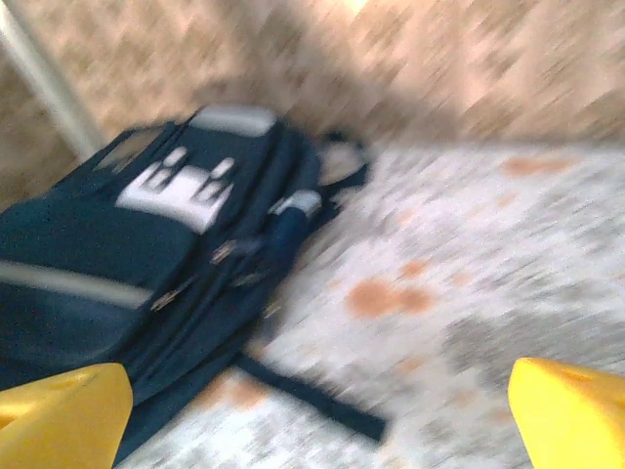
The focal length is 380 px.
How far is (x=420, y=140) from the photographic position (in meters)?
0.580

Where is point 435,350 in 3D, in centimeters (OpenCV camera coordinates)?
(10.2, 9.9, 32.4)

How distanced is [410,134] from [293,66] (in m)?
0.204

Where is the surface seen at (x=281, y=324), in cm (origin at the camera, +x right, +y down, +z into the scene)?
(-3.3, 8.9, 37.5)

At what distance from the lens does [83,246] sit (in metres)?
0.362

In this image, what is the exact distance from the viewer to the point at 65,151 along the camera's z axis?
0.783 meters

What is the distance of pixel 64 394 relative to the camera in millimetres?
74

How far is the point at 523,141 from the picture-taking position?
1.672 ft

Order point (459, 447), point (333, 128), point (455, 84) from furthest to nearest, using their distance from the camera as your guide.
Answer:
point (333, 128) > point (455, 84) > point (459, 447)

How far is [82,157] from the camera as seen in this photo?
2.666ft

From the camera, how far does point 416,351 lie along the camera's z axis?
1.073 ft

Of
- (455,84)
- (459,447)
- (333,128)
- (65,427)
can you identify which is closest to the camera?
(65,427)

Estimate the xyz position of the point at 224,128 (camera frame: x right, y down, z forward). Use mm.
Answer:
(-111, -128, 461)

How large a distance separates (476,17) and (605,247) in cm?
29.8

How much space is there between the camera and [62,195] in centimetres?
43.7

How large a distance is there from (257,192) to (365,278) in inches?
5.71

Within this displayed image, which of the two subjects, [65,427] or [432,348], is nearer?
[65,427]

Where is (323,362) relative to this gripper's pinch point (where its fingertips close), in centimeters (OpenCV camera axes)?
(0.6, 7.7, 24.4)

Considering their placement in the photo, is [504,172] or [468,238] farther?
[504,172]

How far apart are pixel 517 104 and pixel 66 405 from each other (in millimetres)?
571

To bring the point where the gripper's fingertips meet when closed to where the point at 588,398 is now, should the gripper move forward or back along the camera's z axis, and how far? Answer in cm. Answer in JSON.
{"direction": "back", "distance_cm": 2.4}

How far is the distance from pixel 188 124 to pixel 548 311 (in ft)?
1.450

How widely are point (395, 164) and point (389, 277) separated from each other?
202 millimetres

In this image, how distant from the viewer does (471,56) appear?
1.574 ft

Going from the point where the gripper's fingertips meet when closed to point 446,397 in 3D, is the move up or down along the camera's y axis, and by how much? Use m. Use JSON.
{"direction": "down", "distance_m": 0.091}

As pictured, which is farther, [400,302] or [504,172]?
[504,172]

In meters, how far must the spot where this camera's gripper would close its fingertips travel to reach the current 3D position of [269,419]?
0.249
